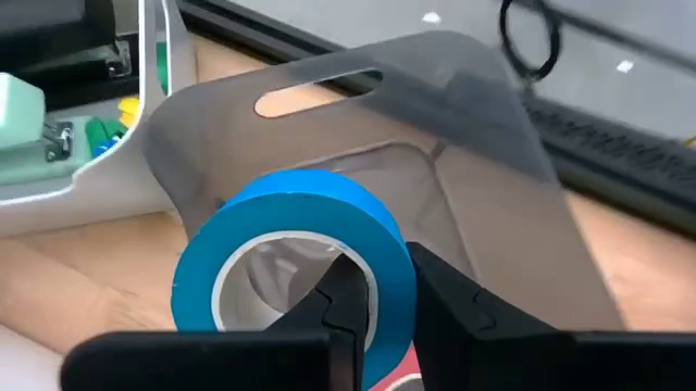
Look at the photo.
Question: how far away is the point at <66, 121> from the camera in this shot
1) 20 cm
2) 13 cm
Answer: 1) 20 cm

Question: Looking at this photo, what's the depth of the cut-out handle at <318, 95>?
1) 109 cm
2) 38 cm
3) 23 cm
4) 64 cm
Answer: 3) 23 cm

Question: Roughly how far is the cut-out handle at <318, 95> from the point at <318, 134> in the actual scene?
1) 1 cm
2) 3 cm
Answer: 2) 3 cm

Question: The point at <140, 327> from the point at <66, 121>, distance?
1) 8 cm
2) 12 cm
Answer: 2) 12 cm

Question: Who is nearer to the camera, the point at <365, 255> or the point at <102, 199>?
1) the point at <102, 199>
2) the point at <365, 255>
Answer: 2) the point at <365, 255>

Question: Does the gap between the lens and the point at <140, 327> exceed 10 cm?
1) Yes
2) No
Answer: 1) Yes

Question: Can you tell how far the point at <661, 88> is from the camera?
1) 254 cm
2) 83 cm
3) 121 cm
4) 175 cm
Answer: 3) 121 cm

